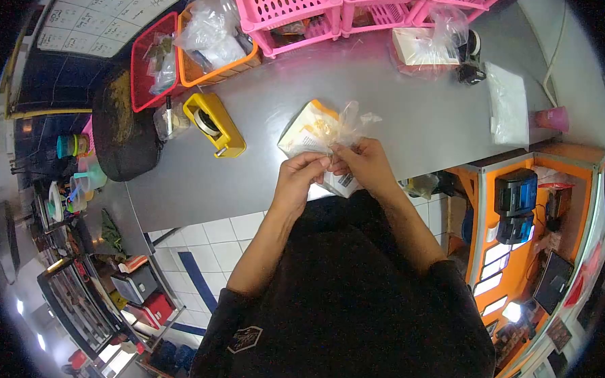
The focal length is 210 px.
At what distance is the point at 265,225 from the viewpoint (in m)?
0.36

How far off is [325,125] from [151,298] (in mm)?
2597

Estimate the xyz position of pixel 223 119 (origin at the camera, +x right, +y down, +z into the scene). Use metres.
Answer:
(-0.214, -0.189, 0.516)

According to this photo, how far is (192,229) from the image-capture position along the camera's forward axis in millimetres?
1638

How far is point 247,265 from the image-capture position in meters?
0.36

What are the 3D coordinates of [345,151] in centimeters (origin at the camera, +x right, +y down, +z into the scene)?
(6.8, -6.0, 32.3)

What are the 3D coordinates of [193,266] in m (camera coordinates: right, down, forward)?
(-1.085, 0.780, 1.780)

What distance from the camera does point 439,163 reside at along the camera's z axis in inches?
20.61

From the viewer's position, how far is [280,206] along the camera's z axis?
0.34 metres

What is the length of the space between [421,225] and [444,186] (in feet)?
2.81

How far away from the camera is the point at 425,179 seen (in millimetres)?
992

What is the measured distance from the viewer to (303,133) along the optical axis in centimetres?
38.2

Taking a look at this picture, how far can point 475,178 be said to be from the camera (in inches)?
20.04

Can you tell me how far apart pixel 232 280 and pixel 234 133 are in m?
0.37

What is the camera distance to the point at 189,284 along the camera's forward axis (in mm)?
1848

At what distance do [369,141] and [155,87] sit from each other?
63.9 centimetres
